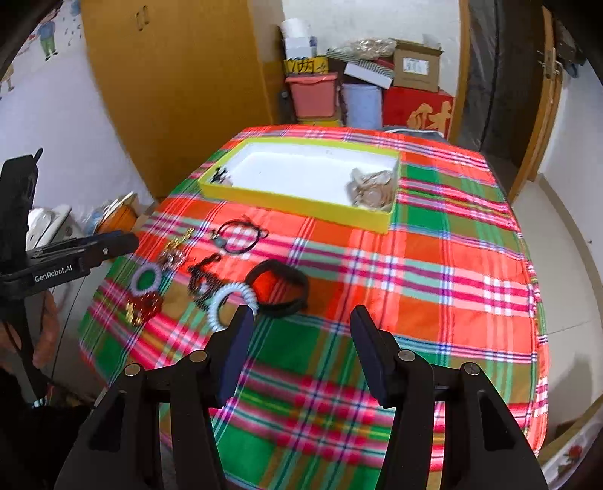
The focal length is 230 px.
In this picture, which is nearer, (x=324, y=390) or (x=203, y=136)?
(x=324, y=390)

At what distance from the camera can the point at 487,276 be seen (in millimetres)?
195

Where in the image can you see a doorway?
[505,83]

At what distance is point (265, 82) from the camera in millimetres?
641

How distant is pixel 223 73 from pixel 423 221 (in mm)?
796

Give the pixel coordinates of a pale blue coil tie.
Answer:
(229, 302)

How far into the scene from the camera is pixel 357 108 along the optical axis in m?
0.90

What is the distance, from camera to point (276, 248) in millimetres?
258

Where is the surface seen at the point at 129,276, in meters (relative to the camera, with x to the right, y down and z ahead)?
(-0.239, 0.033, 0.259)

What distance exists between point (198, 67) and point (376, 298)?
0.90 metres

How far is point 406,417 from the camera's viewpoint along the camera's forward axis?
0.152 ft

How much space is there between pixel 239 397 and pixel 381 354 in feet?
0.47

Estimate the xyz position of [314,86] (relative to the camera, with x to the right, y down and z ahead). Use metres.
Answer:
(0.061, -0.707, 0.798)

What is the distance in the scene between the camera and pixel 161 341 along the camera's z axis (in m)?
0.20

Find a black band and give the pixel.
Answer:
(278,288)

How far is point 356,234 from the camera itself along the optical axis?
257 millimetres

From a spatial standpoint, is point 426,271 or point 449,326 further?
point 426,271

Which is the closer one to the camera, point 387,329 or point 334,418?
point 334,418

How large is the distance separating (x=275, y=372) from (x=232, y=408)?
2.01 inches

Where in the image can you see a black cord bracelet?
(241, 234)

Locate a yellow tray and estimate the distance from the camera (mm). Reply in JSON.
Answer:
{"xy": [293, 202], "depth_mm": 270}

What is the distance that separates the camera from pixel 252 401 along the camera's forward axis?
0.522 ft
